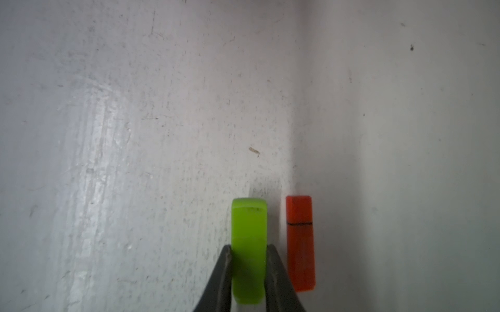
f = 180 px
the capped orange drive @ column 300, row 243 grip opening: 0.018 metres.
Euclidean the capped orange drive @ column 300, row 243–the lime-green cover @ column 250, row 243: 0.043 metres.
